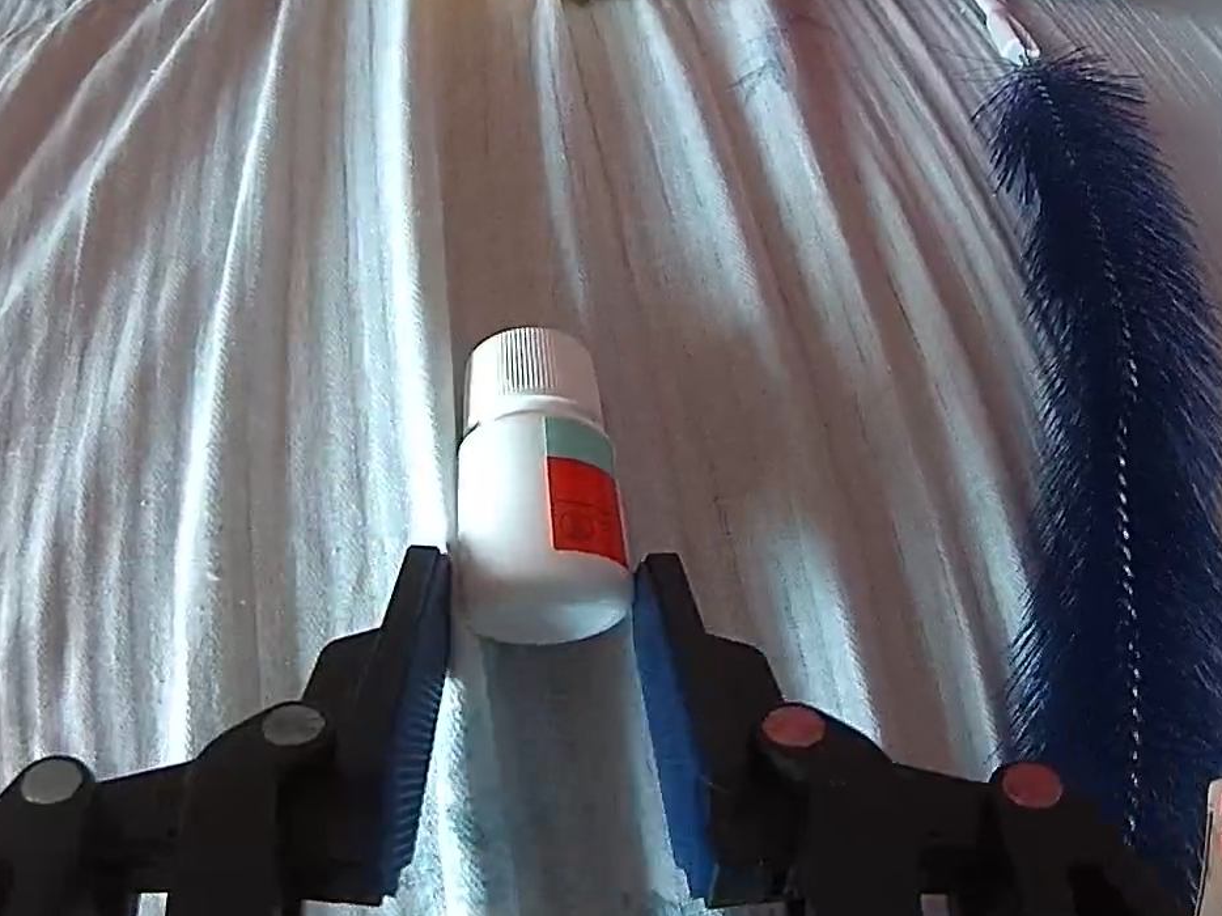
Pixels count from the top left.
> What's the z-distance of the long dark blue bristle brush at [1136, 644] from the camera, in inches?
Roughly 5.3 inches
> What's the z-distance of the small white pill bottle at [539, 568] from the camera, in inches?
Roughly 4.5 inches
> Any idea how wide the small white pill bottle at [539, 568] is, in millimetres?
Roughly 25 millimetres
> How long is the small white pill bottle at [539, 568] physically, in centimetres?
Roughly 5.3 centimetres
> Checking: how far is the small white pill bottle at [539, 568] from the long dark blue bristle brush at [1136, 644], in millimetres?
Roughly 140 millimetres
